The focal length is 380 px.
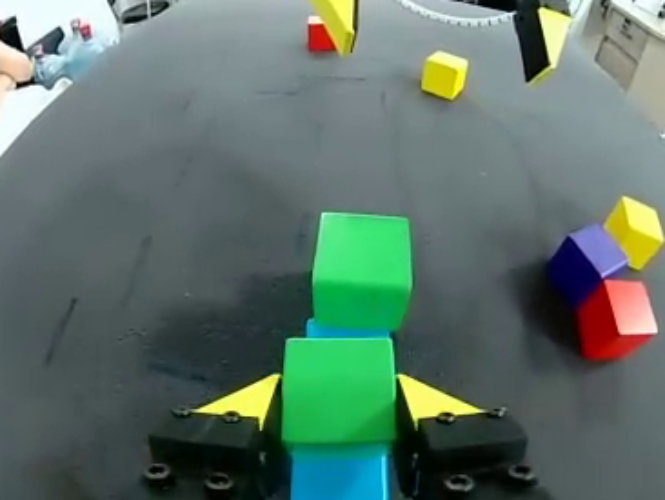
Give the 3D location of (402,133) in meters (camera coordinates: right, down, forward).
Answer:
(0.051, -0.084, 0.265)

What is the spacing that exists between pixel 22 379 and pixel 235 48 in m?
0.366

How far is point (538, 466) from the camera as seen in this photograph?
0.127 meters

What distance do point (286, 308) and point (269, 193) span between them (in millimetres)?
77

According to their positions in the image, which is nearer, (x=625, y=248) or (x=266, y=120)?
(x=625, y=248)

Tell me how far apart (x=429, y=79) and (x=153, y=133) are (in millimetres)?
231

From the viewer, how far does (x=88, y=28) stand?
1.380m

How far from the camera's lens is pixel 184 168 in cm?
23.5

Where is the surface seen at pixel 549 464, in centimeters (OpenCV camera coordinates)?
(9.3, 9.4, 12.7)

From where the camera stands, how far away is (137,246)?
0.194 metres

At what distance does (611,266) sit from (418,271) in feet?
0.337

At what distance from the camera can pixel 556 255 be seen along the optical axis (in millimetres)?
180

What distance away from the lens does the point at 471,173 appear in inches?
9.46

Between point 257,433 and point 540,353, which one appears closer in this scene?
point 257,433

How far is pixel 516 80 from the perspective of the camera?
1.125ft

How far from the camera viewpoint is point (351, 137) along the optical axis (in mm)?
260

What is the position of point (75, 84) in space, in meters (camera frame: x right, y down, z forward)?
(-0.290, -0.182, 0.328)

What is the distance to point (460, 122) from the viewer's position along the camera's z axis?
11.00 inches

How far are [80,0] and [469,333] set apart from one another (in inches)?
107.80

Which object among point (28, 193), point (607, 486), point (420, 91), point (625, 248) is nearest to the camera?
point (607, 486)

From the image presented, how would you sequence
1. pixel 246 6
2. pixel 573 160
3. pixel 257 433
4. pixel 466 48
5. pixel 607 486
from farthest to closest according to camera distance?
pixel 246 6 > pixel 466 48 > pixel 573 160 > pixel 607 486 > pixel 257 433

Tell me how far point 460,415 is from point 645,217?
201 mm

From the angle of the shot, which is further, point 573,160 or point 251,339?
point 573,160
